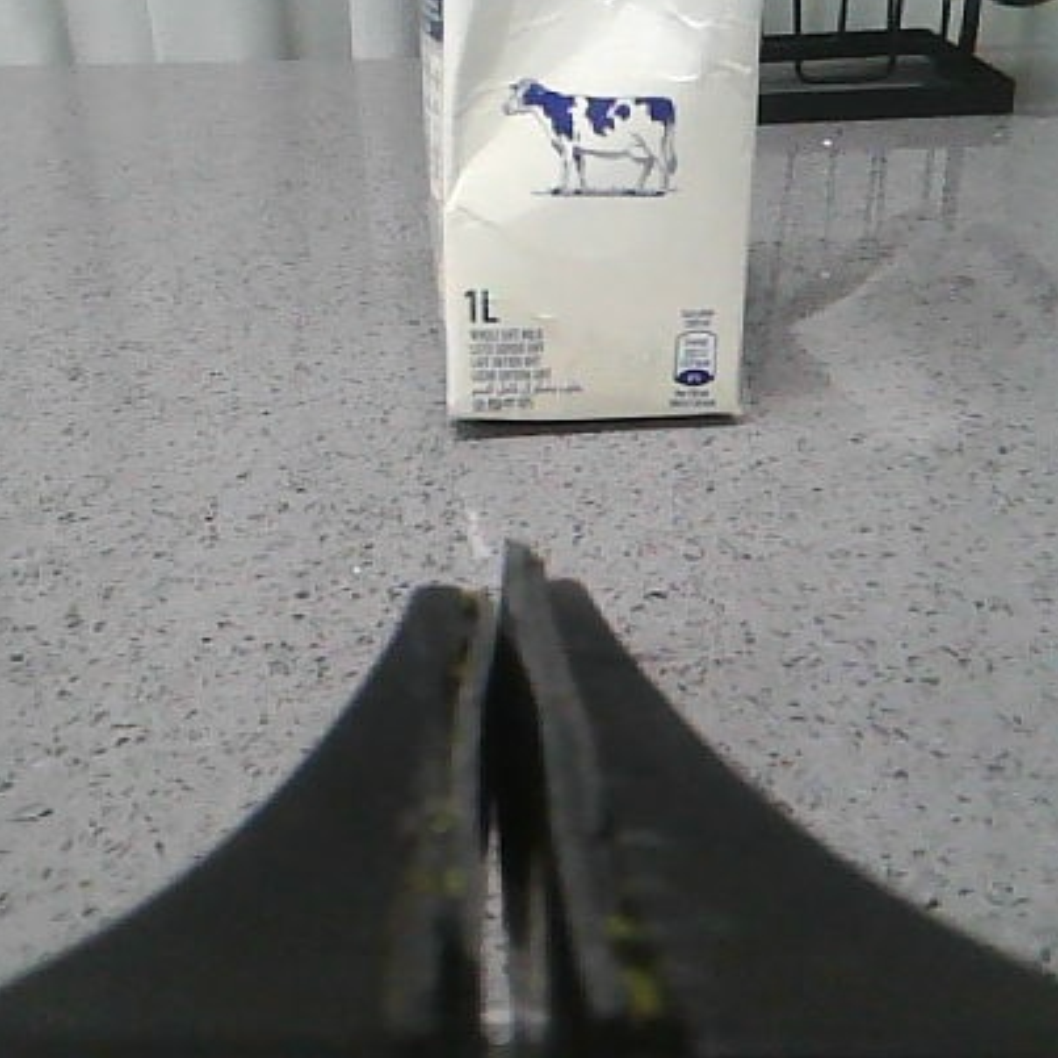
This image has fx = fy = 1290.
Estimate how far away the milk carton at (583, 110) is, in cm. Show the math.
Physical size ~ 7.3 cm
Opposite edges: (426, 110), (754, 110)
Size in the image = 754 - 426 = 328 px
Depth = focal length * physical size / size in the image = 1290 * 7.3 / 328 = 28.7 cm
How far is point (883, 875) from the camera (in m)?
0.195
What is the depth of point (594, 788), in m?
0.078
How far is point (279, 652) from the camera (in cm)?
24.9
